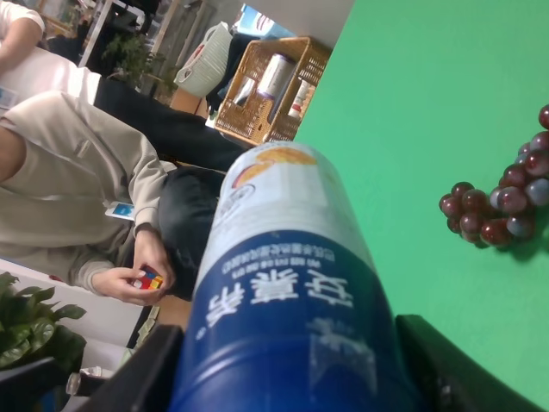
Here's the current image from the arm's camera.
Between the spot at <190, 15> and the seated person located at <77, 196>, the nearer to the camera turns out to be the seated person located at <77, 196>.
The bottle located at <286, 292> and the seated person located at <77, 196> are 39.1 inches apart.
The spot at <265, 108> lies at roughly 45.8 inches from the camera.
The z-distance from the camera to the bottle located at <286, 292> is 3.7 inches.
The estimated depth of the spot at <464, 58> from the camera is 18.5 inches.
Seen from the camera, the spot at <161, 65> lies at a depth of 123.5 inches.
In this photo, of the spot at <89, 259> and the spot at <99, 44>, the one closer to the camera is the spot at <89, 259>.
